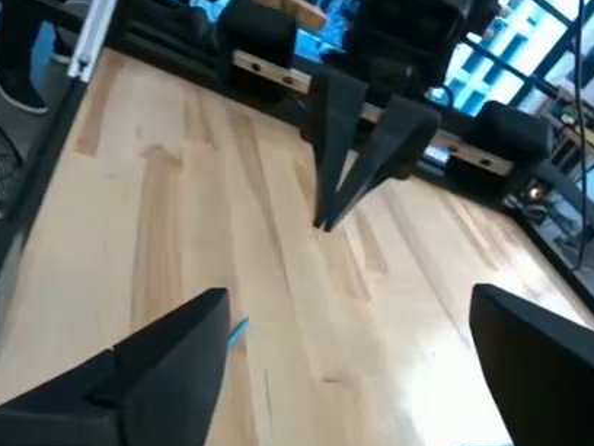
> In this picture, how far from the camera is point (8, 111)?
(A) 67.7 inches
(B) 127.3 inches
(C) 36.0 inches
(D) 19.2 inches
A
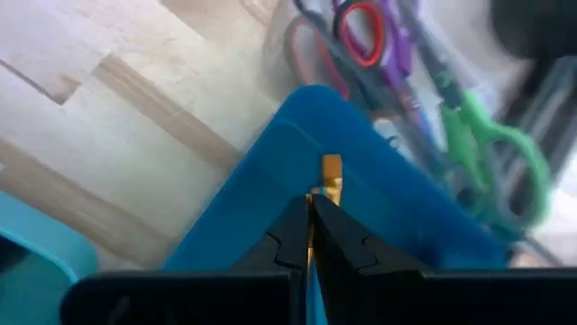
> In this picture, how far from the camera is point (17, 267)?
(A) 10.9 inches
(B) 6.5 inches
B
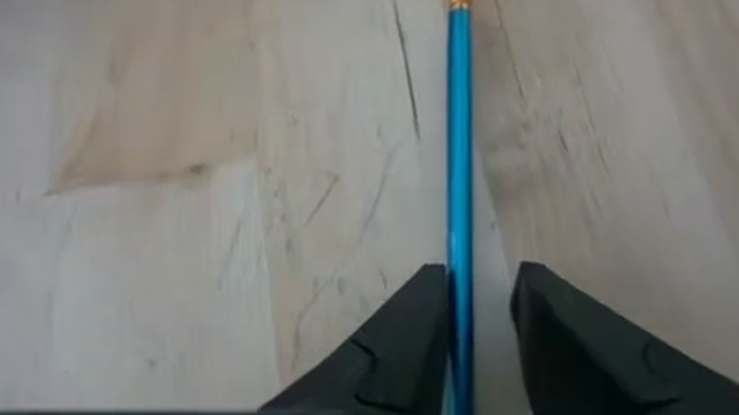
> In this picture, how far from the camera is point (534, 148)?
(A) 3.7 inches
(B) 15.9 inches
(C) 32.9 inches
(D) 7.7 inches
A
